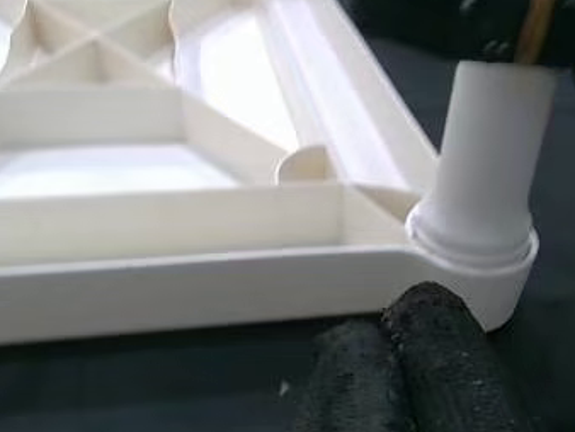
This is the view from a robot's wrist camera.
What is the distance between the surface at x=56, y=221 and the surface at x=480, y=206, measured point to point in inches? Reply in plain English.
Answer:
The surface at x=480, y=206 lies at a distance from the surface at x=56, y=221 of about 6 inches.
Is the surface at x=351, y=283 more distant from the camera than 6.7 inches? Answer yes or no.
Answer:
Yes
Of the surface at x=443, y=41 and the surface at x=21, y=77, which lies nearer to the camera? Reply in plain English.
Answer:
Of the two, the surface at x=443, y=41 and the surface at x=21, y=77, the one nearest the camera is the surface at x=443, y=41.
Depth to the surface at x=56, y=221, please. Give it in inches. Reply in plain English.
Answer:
The range from the camera to the surface at x=56, y=221 is 10 inches.
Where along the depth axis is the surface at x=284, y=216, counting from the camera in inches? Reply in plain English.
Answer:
The surface at x=284, y=216 is at a depth of 10 inches.
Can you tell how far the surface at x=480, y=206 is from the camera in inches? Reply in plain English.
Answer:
In this image, the depth of the surface at x=480, y=206 is roughly 9 inches.
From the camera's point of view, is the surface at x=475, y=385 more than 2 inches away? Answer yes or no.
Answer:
Yes
